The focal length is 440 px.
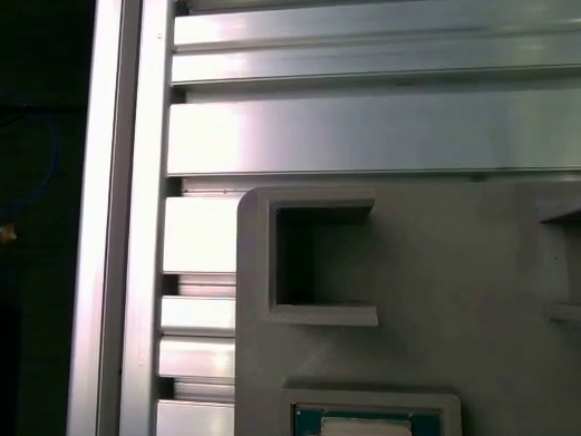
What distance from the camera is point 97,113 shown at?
170mm

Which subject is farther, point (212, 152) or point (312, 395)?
point (212, 152)

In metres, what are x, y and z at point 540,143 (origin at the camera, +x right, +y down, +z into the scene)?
(0.092, -0.028, 0.167)

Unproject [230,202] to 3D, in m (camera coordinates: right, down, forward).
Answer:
(-0.023, -0.006, 0.168)

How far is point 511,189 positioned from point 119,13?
16.4 centimetres

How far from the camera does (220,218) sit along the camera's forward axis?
0.549 feet

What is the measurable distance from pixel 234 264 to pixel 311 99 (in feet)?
0.23

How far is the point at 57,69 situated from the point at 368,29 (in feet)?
3.44

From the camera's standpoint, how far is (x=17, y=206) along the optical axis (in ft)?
3.15

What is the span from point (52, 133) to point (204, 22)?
3.148ft

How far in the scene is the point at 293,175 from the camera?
6.64 inches

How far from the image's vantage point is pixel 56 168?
0.97 m

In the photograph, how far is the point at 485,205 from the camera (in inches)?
6.12

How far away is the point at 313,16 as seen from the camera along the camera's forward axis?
0.574 feet

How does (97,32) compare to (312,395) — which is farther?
(97,32)

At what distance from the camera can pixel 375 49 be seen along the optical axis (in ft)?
0.57
